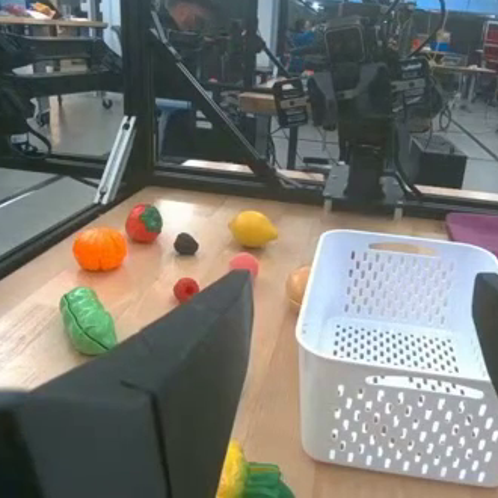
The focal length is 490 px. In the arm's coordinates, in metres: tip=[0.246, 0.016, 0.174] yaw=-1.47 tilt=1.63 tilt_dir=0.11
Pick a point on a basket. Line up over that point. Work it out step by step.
Basket: at (402, 415)
Spot straight below the gripper: below the picture
Gap right in the picture ≈ 0.052 m
Gap up in the picture ≈ 0.132 m
Picture right, in the arm's axes = (cos(yaw), sin(yaw)) = (cos(-1.47), sin(-1.47)) = (0.101, -0.995)
Picture up, in the arm's axes = (-sin(yaw), cos(yaw)) = (0.995, 0.101)
Move = gap right * picture right + gap up * picture up = 0.052 * (0.101, -0.995) + 0.132 * (0.995, 0.101) = (0.137, -0.038) m
Goal = tip + move = (0.246, 0.016) + (0.137, -0.038) = (0.383, -0.022) m
Length of the move = sqrt(0.137^2 + (-0.038)^2) = 0.142 m
Already lined up (within 0.02 m)? 0.142 >= 0.02, so no
